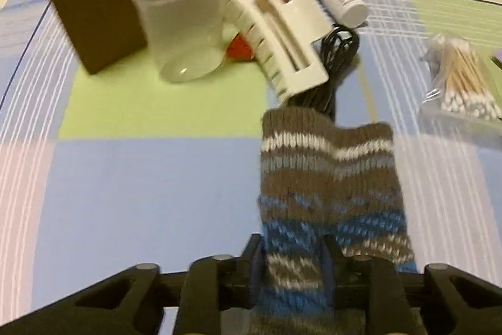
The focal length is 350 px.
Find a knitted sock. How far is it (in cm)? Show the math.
Pixel: (329, 179)
Edges: (261, 220), (406, 228)
Size in the image = sqrt((406 - 261)^2 + (228 - 220)^2) = 145 px
Actual size: about 6.4 cm
Depth = focal length * actual size / size in the image = 350 * 6.4 / 145 = 15.4 cm
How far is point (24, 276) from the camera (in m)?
0.152
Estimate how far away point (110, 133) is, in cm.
20.4
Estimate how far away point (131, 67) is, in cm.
23.0
